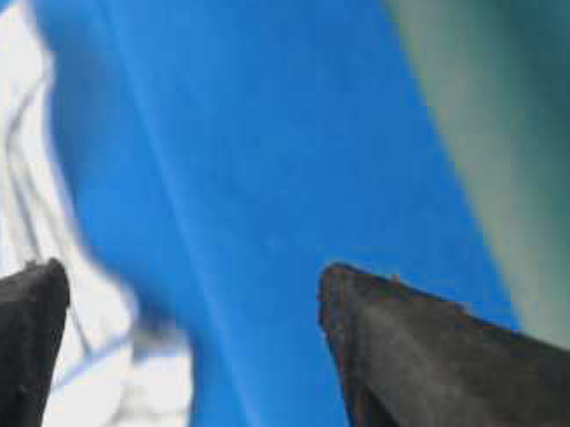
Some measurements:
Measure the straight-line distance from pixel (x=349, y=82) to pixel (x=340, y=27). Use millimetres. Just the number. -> 32
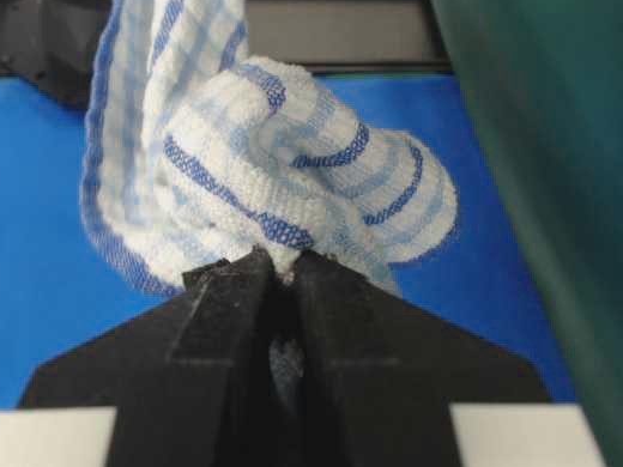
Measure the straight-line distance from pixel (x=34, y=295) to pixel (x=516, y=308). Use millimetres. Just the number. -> 362
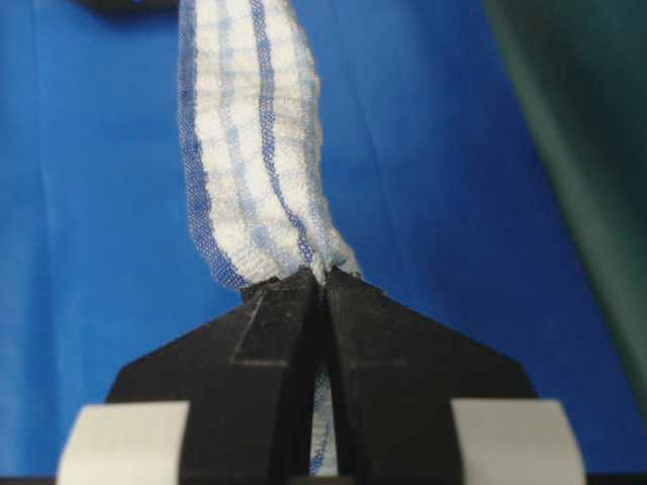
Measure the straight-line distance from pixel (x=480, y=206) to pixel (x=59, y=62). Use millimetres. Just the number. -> 380
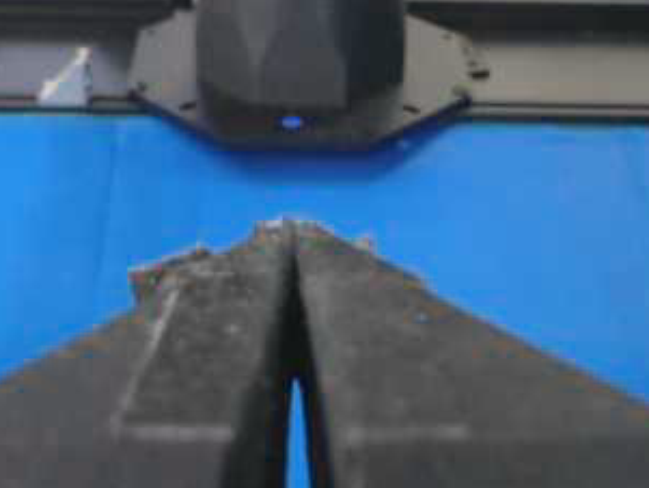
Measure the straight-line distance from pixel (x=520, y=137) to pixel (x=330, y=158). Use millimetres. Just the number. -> 108
